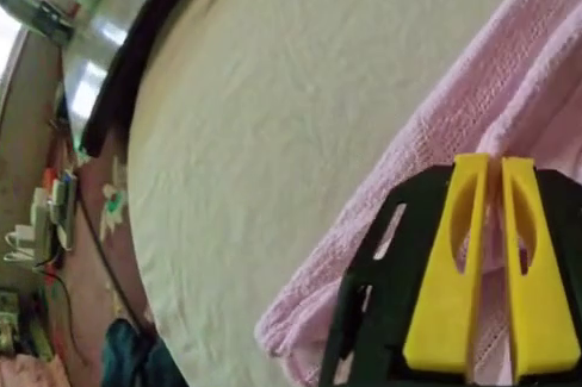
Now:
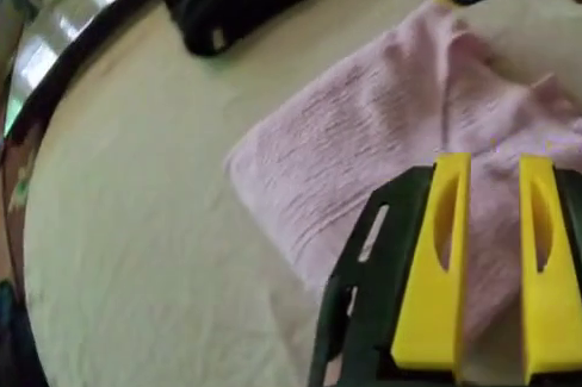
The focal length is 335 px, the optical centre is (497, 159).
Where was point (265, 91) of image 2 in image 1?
out of view
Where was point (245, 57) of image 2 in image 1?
out of view
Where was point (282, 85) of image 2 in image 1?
out of view
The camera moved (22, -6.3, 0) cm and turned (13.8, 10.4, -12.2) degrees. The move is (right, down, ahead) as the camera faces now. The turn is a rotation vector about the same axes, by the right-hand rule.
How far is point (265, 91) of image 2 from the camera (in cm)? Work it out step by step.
Match in image 1: out of view, so can't triangulate
Depth ~ 32.0 cm
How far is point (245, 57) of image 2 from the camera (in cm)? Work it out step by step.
Match in image 1: out of view, so can't triangulate
Depth ~ 33.6 cm
